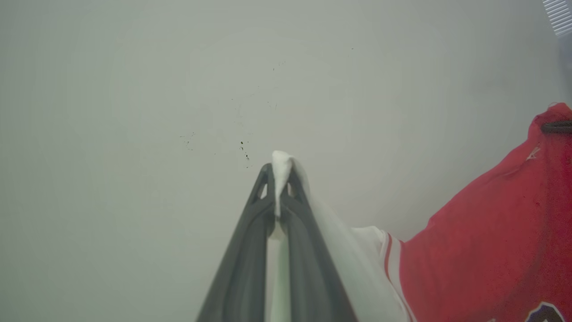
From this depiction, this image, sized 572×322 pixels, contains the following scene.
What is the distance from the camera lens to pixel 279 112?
1.459 ft

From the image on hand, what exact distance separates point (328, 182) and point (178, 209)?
293mm

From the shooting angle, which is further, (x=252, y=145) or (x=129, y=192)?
(x=252, y=145)

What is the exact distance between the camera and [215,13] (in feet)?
1.315

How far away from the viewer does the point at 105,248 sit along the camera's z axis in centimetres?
33.8

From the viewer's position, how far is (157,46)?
1.290 feet

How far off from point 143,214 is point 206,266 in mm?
134

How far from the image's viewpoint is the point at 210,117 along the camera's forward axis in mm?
421

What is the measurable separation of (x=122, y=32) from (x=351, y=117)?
1.555ft

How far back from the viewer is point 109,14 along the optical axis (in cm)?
37.4

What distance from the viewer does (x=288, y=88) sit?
0.443 meters

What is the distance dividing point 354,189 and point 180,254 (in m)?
0.359

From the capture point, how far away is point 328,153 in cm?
46.8

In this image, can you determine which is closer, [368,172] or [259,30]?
[259,30]

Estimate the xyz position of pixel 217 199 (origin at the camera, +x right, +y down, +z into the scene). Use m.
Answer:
(-0.118, 0.077, 0.377)

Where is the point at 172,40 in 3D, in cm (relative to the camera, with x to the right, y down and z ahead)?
(-21.1, -21.4, 39.6)
